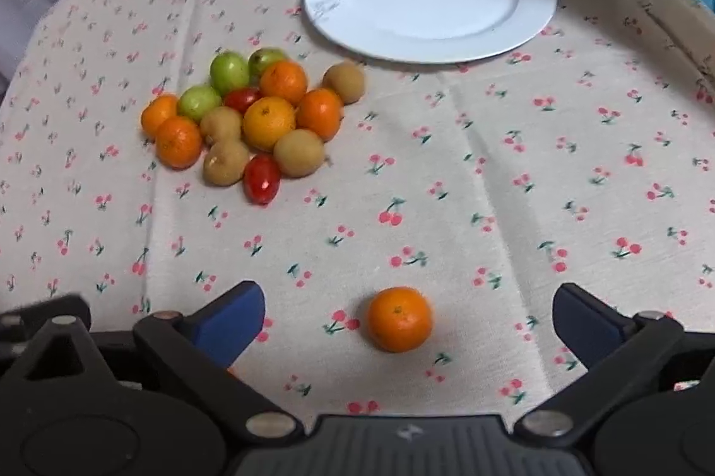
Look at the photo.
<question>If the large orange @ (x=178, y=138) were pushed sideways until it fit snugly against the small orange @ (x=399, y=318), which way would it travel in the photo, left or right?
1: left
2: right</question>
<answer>2</answer>
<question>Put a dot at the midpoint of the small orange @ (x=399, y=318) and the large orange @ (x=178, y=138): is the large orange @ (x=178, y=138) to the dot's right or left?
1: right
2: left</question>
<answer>2</answer>
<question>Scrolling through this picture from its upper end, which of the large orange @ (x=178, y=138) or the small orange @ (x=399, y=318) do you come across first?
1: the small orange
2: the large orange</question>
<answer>2</answer>
